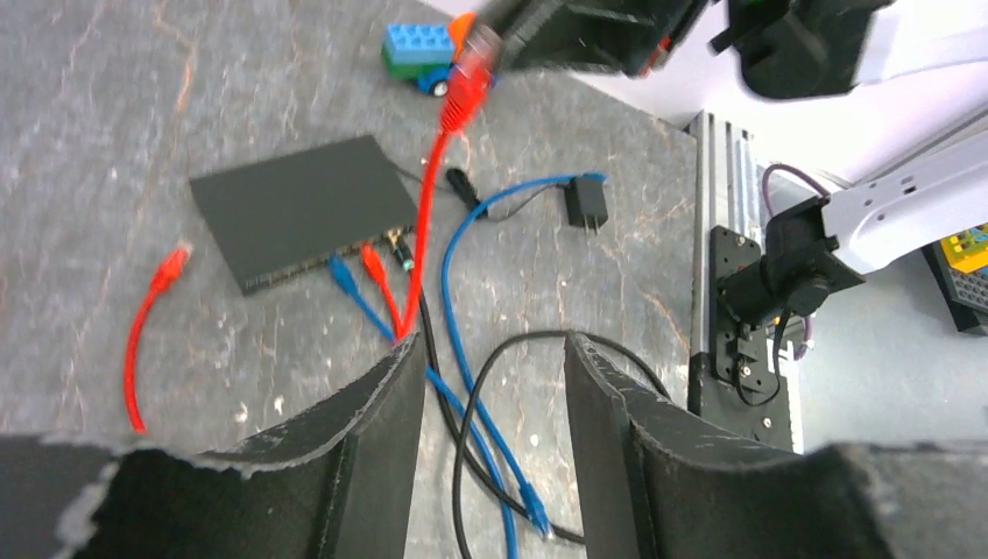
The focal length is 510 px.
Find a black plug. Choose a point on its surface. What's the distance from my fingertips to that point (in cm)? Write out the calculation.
Where the fingertips would meet: at (495, 343), depth ≈ 14.9 cm
Black plug: at (585, 189), depth ≈ 53.8 cm
Ahead = object depth − fingertip depth = 53.8 − 14.9 = 38.9 cm
Right of the fingertips ≈ 9.0 cm
Down from the fingertips ≈ -11.7 cm
Total distance = √(ahead² + right² + down²) = √(38.9² + 9.0² + (-11.7)²) = 41.6 cm
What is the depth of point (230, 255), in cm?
37.6
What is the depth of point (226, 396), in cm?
35.7
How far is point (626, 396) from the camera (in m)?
0.094
